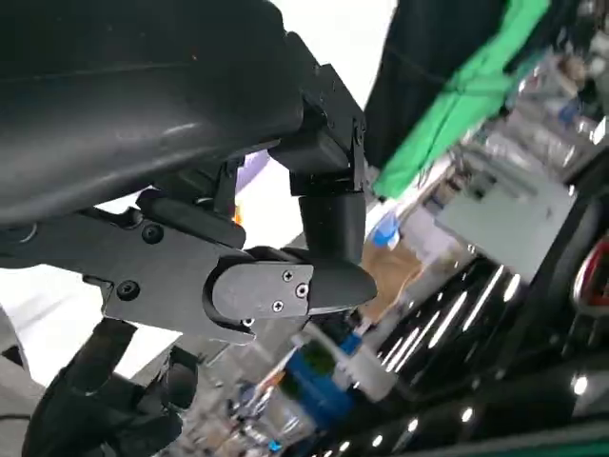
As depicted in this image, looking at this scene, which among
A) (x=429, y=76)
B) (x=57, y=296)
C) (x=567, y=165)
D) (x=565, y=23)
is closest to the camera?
(x=57, y=296)

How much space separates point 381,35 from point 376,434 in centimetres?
509.2

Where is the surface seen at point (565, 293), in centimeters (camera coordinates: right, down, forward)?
(255.2, 63.7, 369.6)

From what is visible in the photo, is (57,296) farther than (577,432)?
No

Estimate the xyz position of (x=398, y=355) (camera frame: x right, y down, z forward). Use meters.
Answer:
(1.247, 1.773, 5.262)

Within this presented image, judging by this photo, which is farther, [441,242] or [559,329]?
[441,242]

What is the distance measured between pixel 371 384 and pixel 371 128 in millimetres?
5081

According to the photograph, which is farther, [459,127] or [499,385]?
[499,385]

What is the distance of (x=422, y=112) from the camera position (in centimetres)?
77.2

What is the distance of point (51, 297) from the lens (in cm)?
34.0

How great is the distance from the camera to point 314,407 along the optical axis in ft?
16.889

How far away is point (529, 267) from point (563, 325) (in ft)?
9.315

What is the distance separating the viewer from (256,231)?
2.130 feet

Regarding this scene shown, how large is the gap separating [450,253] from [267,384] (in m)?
3.201

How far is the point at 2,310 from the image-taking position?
0.300 metres

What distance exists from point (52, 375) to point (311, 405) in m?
5.256

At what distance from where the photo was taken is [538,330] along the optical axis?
139.19 inches

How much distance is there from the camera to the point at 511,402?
10.644ft

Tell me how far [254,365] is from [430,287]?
283.2cm

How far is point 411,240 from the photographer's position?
576.5 centimetres

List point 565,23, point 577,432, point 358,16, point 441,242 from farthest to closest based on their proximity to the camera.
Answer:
point 441,242
point 577,432
point 565,23
point 358,16

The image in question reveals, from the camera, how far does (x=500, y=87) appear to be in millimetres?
1000

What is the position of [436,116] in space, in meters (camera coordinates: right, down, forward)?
(0.258, -0.232, 0.762)
